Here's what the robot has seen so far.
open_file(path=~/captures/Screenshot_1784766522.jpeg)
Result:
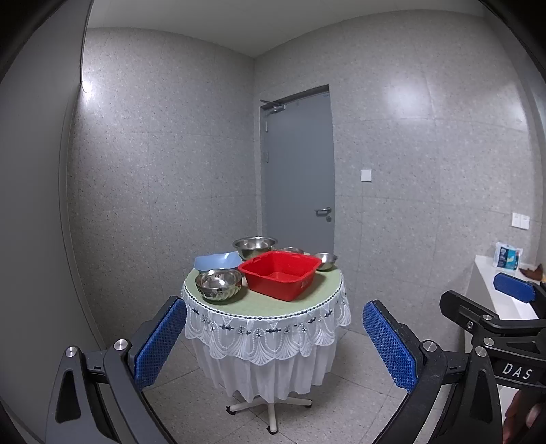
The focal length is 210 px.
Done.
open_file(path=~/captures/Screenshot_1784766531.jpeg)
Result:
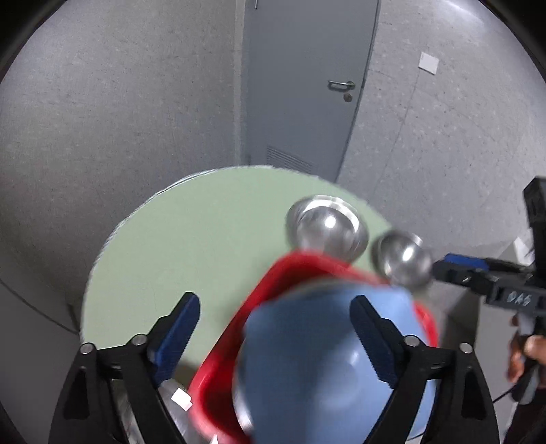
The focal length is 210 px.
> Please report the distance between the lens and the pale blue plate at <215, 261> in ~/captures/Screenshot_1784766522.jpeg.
The camera is 2.9 feet from the pale blue plate at <215, 261> in ~/captures/Screenshot_1784766522.jpeg.
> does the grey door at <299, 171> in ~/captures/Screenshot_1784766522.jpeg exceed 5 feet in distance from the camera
Yes.
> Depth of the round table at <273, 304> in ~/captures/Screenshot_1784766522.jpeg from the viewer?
Somewhere near 2.1 feet.
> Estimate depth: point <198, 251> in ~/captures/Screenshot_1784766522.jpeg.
6.8 feet, roughly.
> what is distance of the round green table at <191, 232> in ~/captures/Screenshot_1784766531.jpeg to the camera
Roughly 1.4 feet from the viewpoint.
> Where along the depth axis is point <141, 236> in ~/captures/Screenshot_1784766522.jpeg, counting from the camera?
I'd say 5.3 feet.
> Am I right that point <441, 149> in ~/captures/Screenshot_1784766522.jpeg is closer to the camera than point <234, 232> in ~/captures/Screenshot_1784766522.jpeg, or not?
Yes.
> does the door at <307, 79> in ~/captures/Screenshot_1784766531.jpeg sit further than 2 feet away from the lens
Yes.
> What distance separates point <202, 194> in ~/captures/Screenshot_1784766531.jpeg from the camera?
It's roughly 1.7 feet from the lens.
